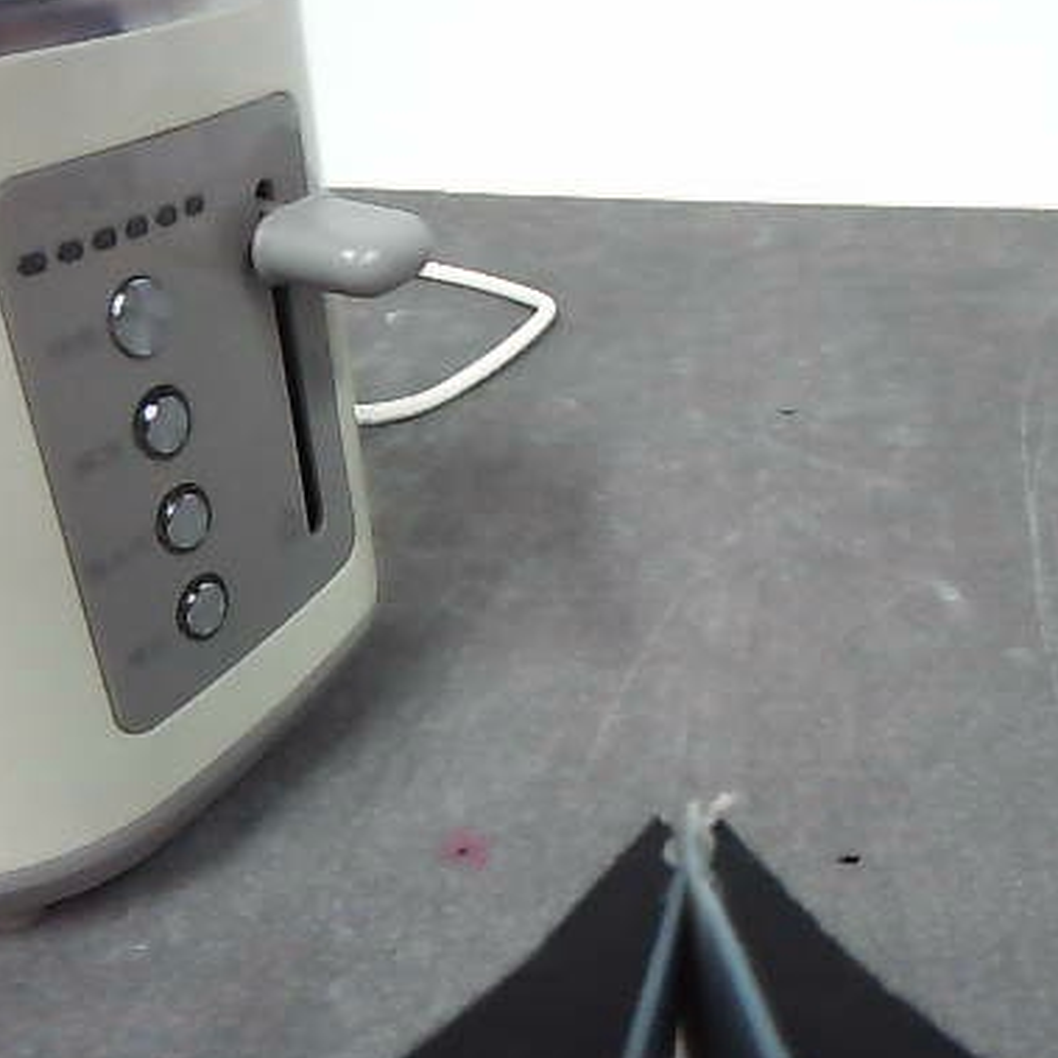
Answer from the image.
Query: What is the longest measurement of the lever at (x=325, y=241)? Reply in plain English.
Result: It's 1.3 in long.
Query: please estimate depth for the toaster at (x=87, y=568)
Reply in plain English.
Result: It's roughly 8.9 in from the lens.
